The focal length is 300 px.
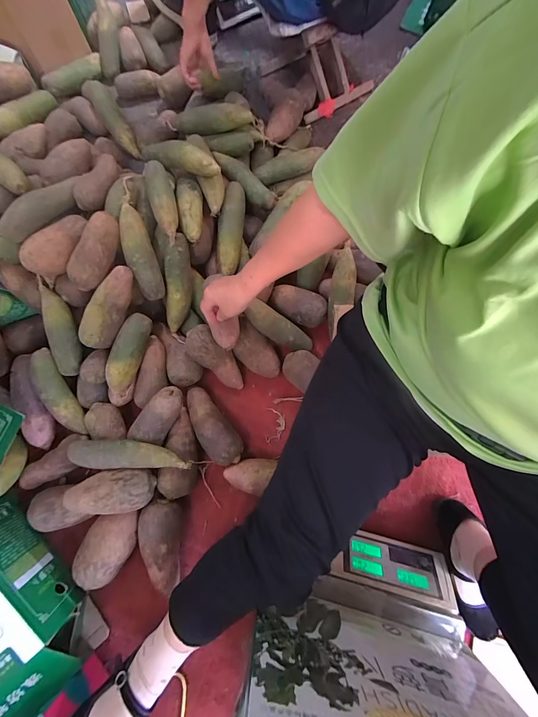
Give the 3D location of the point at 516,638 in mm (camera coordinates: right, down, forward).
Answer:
(312, 352, 384)

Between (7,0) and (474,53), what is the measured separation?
1.16 metres

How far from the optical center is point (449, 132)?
0.15 metres

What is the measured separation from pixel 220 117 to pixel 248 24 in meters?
0.60

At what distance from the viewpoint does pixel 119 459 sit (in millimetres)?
574

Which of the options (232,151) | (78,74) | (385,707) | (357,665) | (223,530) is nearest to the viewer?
(385,707)

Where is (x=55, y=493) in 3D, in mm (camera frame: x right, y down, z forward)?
(-430, 273, 615)

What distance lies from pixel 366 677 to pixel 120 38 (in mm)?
1516

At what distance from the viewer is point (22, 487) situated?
639 mm

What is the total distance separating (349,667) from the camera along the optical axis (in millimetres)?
359

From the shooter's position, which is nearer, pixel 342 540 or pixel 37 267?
pixel 342 540

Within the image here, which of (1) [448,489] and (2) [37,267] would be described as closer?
(2) [37,267]

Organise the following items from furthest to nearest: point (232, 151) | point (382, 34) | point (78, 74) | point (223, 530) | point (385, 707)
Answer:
1. point (382, 34)
2. point (78, 74)
3. point (232, 151)
4. point (223, 530)
5. point (385, 707)

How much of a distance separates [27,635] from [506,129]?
81.0cm

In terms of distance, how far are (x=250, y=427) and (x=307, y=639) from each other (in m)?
0.39

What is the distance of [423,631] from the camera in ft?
1.67

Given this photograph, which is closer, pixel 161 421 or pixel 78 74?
pixel 161 421

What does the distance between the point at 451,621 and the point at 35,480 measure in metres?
0.83

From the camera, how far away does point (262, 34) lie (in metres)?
1.01

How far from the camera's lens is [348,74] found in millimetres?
918

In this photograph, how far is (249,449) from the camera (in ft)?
2.29

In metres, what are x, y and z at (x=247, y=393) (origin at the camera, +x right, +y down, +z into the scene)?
(-0.052, 0.083, 0.720)

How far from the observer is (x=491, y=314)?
19.9 centimetres
